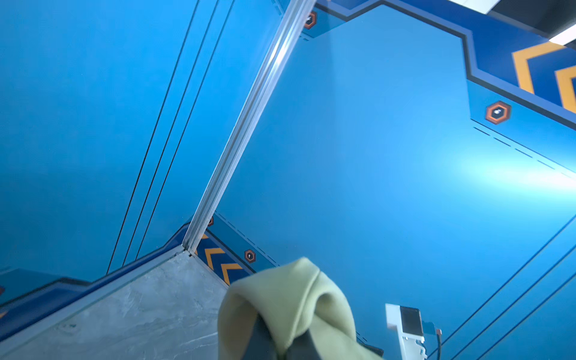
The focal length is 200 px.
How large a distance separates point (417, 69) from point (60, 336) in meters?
0.931

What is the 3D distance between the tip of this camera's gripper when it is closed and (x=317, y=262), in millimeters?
569

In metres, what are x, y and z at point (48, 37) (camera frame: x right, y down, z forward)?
(-0.257, -0.143, 0.223)

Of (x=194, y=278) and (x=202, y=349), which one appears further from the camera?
(x=194, y=278)

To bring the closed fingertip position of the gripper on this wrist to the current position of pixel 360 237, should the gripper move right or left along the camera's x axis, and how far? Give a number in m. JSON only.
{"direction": "right", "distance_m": 0.226}

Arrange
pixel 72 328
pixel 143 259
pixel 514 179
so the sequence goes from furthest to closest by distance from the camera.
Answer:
pixel 143 259
pixel 514 179
pixel 72 328

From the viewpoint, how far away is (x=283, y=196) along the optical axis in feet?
2.083

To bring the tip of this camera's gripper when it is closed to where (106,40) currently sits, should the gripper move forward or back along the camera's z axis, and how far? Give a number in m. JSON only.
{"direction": "forward", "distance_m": 0.171}

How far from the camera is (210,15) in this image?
0.367 m

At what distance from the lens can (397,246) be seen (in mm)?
538

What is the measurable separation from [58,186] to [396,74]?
2.321ft

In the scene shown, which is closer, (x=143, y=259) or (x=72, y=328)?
(x=72, y=328)

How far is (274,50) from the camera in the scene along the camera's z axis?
56.6 centimetres

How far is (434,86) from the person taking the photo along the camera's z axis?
48.1cm

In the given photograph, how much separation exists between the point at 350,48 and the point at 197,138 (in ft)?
1.496

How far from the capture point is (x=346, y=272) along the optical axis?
0.590m

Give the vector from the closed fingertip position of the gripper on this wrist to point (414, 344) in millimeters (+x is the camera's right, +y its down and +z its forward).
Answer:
(182, 162, 178)

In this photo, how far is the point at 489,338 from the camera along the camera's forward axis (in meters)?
0.490

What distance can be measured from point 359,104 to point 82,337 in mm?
784

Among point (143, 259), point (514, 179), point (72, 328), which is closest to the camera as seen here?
point (72, 328)

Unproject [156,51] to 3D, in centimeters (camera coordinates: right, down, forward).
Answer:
(-19.9, -18.7, 32.3)

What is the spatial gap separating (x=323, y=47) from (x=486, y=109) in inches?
16.03

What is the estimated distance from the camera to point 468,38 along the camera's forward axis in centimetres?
45.5

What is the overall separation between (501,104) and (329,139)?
14.80 inches

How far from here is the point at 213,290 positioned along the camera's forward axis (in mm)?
631

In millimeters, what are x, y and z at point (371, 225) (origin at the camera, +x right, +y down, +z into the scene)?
(250, 127, 556)

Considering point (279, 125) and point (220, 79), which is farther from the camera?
point (279, 125)
